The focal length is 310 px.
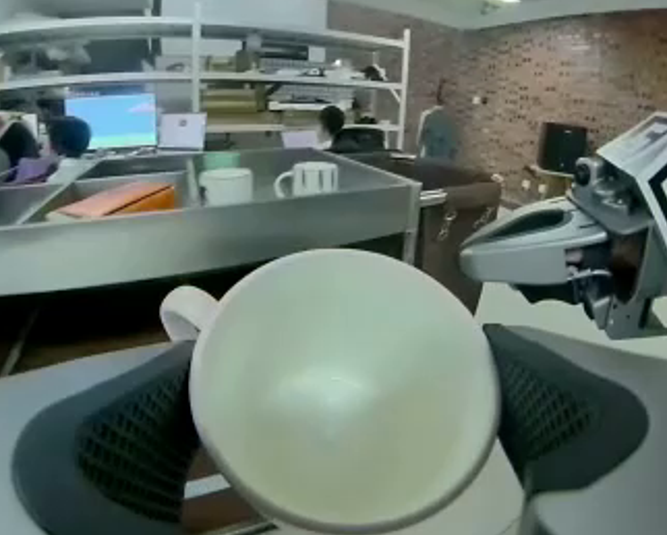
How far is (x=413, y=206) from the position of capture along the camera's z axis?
1.587ft

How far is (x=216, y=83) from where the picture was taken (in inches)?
85.69

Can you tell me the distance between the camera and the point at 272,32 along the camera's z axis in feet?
6.92

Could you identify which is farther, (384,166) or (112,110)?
(112,110)

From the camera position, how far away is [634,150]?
0.15 m

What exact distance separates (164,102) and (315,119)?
204.4 cm

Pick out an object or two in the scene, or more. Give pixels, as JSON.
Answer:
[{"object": "white cup", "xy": [344, 384]}]

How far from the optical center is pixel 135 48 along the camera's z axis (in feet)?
9.62

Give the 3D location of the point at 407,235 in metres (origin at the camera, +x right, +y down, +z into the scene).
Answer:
(0.121, -0.050, 0.507)

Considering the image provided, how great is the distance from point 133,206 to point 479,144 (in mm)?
4539

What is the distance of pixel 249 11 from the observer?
12.997 feet

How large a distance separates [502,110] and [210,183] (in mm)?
4259

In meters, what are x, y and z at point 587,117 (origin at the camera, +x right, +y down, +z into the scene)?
(2.734, -1.437, 2.474)

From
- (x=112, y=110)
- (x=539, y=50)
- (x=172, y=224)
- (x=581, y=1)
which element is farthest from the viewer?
(x=539, y=50)

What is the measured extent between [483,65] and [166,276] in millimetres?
4639

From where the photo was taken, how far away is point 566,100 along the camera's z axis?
2607 millimetres

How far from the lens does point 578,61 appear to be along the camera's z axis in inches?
90.39

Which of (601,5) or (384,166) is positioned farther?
(601,5)
